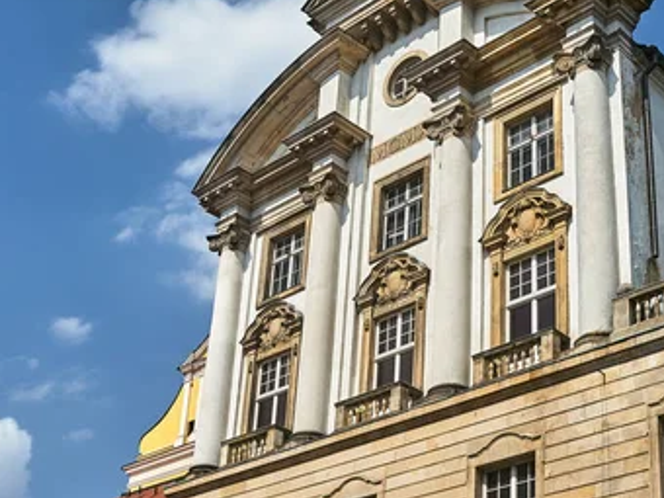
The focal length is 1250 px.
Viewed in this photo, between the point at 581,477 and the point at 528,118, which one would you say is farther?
the point at 528,118

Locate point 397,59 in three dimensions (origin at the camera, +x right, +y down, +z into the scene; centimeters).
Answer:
(161, -466, 3077)

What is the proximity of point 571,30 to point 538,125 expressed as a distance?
6.82 feet

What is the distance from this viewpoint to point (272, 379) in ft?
97.9

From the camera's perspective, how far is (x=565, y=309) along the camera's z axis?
2309 centimetres

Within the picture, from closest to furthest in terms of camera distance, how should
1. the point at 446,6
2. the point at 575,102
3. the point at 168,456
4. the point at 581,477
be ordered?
1. the point at 581,477
2. the point at 575,102
3. the point at 446,6
4. the point at 168,456

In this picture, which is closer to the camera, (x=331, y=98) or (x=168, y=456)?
(x=331, y=98)

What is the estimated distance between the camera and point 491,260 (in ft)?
82.6

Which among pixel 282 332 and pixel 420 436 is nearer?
pixel 420 436

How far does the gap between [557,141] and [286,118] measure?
33.5 feet

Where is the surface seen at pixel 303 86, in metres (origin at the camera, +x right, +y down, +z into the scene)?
(-0.74, -4.26, 33.00)

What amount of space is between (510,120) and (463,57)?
1827 millimetres

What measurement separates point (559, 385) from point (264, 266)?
458 inches

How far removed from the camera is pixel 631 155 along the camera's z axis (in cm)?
2392

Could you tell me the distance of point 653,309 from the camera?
70.3ft

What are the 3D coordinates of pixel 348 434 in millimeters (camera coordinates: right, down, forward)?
(339, 3785, 25454)

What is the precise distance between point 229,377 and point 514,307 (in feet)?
30.2

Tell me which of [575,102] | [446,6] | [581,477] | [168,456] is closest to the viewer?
[581,477]

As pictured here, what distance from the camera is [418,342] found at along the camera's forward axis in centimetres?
2594

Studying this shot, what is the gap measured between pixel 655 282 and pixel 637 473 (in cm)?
419

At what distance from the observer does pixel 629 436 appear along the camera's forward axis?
20167mm

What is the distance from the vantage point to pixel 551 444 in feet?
70.1

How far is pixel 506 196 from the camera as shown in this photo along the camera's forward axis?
25.6 meters
